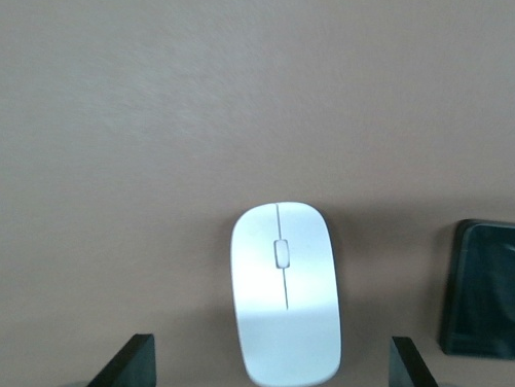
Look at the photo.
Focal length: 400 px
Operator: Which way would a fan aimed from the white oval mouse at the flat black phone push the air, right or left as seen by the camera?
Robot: Right.
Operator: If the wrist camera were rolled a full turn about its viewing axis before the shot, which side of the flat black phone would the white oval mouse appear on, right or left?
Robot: Left.
